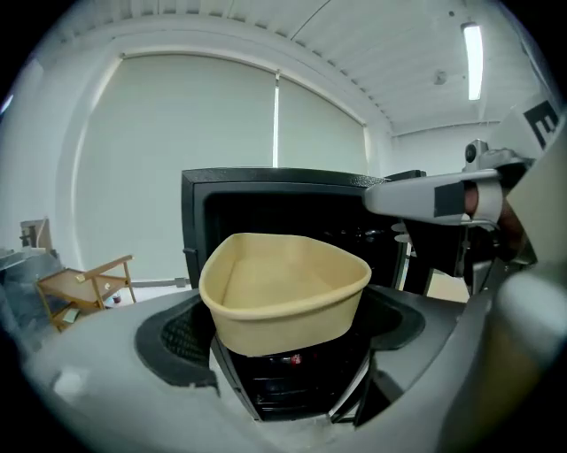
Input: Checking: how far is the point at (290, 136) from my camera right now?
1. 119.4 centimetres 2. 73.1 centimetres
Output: 1. 119.4 centimetres
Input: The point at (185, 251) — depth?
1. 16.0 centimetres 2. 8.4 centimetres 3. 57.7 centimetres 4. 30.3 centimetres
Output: 1. 16.0 centimetres
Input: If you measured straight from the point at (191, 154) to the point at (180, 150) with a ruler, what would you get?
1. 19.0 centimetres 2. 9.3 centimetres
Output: 2. 9.3 centimetres
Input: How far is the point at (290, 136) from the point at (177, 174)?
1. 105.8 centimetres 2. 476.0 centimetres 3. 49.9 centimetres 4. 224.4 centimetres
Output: 1. 105.8 centimetres
